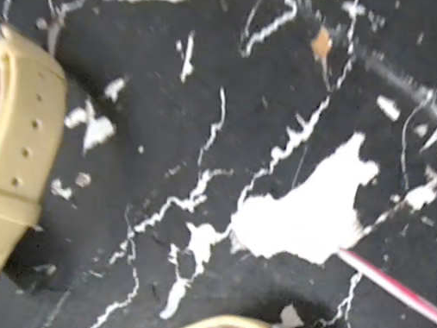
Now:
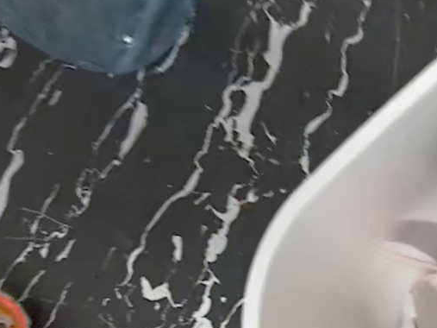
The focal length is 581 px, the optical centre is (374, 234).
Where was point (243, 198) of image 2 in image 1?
out of view
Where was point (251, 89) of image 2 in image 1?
out of view
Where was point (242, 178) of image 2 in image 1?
out of view
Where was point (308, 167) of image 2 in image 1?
out of view
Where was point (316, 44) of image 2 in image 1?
out of view
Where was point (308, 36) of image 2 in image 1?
out of view
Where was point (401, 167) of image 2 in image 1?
out of view
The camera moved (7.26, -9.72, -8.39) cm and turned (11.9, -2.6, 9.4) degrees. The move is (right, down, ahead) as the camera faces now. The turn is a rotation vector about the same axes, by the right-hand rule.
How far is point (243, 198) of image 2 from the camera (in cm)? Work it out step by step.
In image 1: out of view, so can't triangulate
Depth ≈ 26.0 cm
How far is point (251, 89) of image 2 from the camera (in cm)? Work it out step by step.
In image 1: out of view, so can't triangulate
Depth ≈ 27.3 cm
